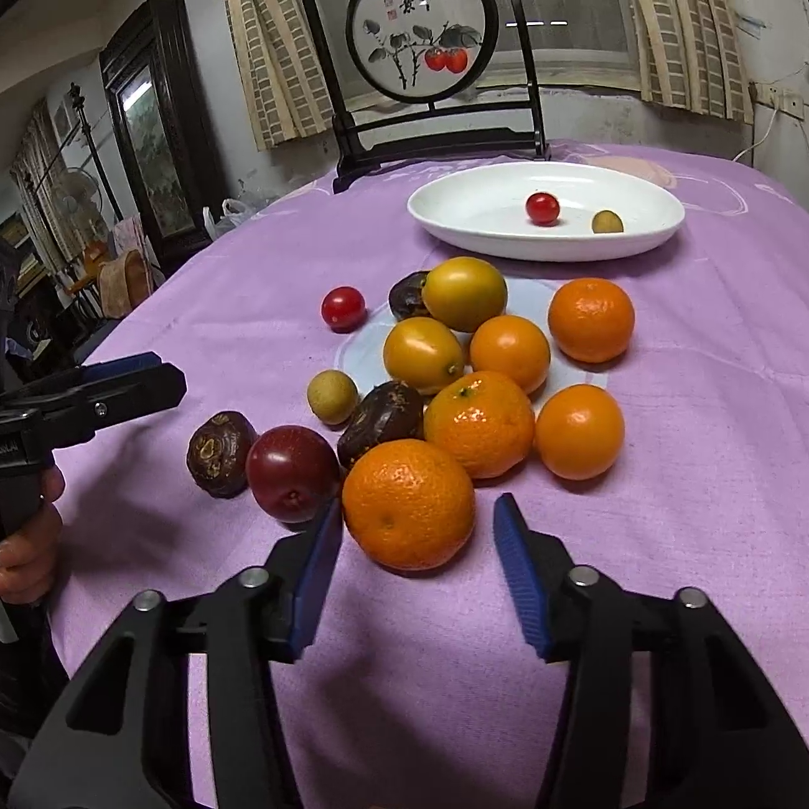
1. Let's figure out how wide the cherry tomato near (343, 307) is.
0.030 m
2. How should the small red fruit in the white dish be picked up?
Gently, with a light squeeze.
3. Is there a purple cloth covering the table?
Yes, the table is covered with a purple cloth.
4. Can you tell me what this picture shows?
A black gripper with blue pads reaches toward an assortment of orange, yellow, red and brown fruits on a purple-covered table, with a white dish and a framed round fruit picture behind them.
